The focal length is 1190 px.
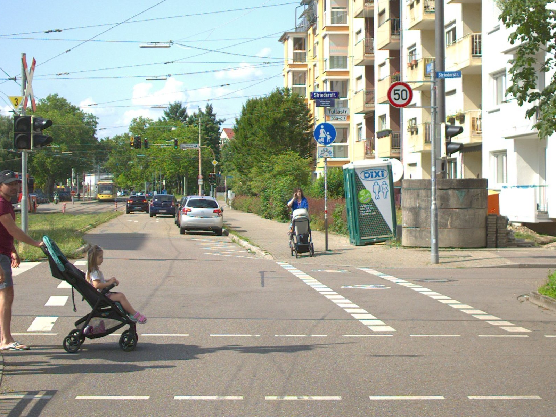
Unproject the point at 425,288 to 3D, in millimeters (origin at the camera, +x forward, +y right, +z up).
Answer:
(19027, 2354, -1267)

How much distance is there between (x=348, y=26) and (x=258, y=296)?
59.3m

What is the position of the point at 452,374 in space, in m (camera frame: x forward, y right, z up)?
(9.70, 1.41, -1.34)

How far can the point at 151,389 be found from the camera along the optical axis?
8968 mm

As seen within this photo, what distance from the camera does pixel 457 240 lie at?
29681 millimetres

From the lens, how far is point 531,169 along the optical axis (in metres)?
39.1

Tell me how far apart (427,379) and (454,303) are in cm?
706

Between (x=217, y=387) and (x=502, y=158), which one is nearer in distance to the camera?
(x=217, y=387)

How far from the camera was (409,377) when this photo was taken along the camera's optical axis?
952 cm

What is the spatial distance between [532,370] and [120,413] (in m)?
3.83

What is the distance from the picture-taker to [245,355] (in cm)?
1081

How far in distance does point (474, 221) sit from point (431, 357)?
19165 millimetres

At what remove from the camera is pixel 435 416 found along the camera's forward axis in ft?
26.0

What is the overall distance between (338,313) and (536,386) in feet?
19.1

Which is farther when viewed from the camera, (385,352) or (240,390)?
(385,352)

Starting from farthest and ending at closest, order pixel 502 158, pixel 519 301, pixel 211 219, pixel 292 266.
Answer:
pixel 211 219 → pixel 502 158 → pixel 292 266 → pixel 519 301

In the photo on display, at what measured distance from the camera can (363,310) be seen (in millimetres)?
15301

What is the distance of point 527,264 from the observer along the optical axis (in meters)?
26.0

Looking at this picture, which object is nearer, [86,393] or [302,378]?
[86,393]

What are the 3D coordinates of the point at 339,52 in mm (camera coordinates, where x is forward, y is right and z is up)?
(75195, 3900, 9746)

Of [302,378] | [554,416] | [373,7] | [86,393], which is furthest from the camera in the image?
[373,7]

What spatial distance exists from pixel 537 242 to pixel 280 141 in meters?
49.3

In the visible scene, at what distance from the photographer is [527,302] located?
16962 millimetres
